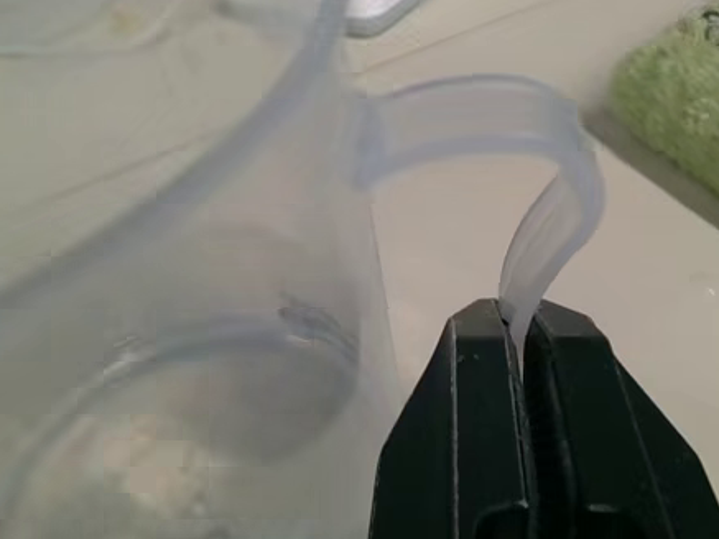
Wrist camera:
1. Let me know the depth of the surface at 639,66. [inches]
8.4 in, roughly.
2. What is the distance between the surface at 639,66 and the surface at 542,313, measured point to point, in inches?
It's about 6.6 in.
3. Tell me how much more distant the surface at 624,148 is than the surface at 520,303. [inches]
The surface at 624,148 sits 5.4 in further back.
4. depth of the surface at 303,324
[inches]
Close to 6.6 in.
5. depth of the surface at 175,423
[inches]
Estimated at 6.2 in.
